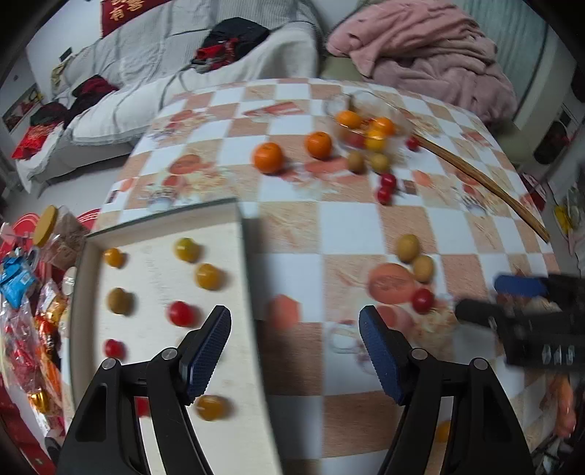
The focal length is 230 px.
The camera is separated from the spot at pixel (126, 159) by 1.138 m.
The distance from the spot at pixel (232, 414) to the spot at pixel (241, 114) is 0.416 m.
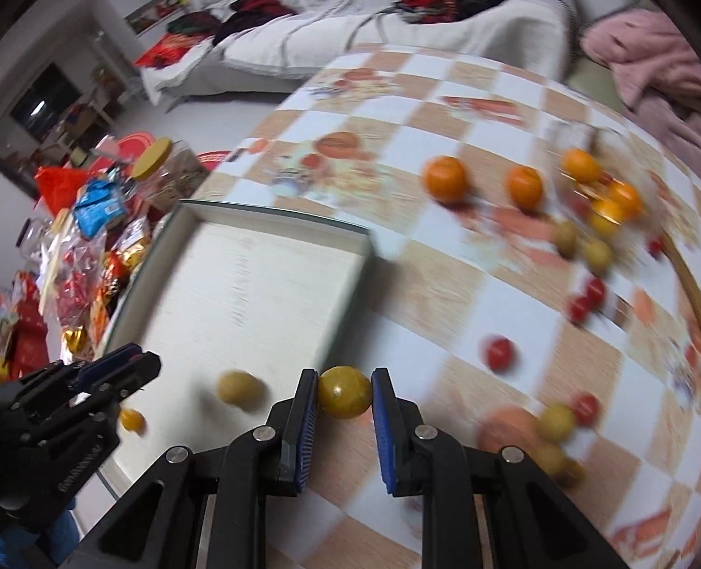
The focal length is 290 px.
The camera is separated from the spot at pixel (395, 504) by 0.142 m.
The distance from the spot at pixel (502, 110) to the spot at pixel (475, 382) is 0.295 m.
